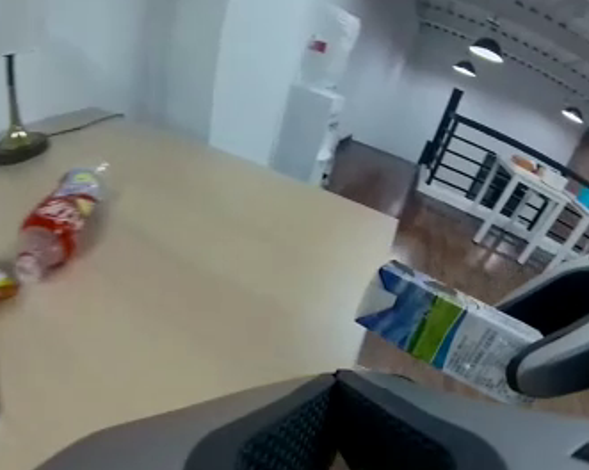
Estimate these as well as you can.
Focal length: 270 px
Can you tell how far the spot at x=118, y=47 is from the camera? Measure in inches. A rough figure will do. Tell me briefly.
The spot at x=118, y=47 sits 28 inches from the camera.
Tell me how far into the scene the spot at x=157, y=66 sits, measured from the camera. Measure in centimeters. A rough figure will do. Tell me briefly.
Relative to the camera, the spot at x=157, y=66 sits at a depth of 88 centimeters.
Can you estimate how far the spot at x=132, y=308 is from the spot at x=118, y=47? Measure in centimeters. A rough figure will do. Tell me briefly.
Between the spot at x=118, y=47 and the spot at x=132, y=308, the distance is 93 centimeters.
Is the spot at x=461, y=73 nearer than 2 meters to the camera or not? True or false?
False
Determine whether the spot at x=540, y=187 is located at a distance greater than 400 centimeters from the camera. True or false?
False
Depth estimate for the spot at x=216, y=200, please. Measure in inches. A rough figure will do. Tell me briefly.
From where the picture was taken, the spot at x=216, y=200 is about 16 inches away.
